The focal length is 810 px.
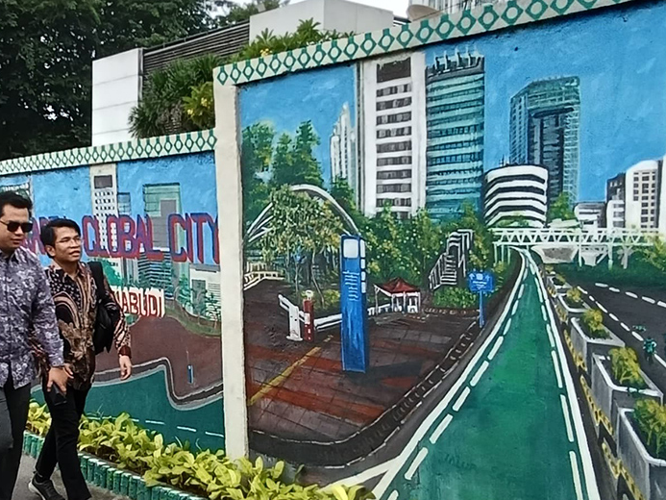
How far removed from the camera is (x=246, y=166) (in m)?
4.50

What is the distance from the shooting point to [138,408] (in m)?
5.63

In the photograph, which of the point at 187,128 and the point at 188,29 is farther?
the point at 188,29

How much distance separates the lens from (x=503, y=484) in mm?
3350

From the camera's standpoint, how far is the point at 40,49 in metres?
21.7

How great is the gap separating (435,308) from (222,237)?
1.58 metres

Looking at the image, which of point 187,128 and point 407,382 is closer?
point 407,382

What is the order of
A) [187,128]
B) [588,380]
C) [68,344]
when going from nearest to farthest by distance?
1. [588,380]
2. [68,344]
3. [187,128]

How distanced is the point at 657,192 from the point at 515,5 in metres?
0.98

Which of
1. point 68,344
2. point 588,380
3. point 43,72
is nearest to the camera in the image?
point 588,380

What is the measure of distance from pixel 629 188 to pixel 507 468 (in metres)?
1.28

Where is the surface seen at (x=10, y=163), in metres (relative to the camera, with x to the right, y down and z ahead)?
(-2.58, -0.69, 6.74)

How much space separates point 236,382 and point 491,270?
75.0 inches

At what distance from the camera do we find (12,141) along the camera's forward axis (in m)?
22.2

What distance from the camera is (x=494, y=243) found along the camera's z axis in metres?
3.31

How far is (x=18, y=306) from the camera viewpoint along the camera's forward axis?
160 inches

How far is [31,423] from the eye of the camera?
6287 millimetres

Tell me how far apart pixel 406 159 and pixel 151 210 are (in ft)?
7.51

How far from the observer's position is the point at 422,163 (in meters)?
3.58

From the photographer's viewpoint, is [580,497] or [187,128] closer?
[580,497]

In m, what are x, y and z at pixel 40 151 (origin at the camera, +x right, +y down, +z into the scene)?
(-7.59, -2.56, 21.87)

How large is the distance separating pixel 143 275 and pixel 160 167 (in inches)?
29.9

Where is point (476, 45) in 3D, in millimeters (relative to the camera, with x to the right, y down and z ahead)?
(604, -858, 3383)
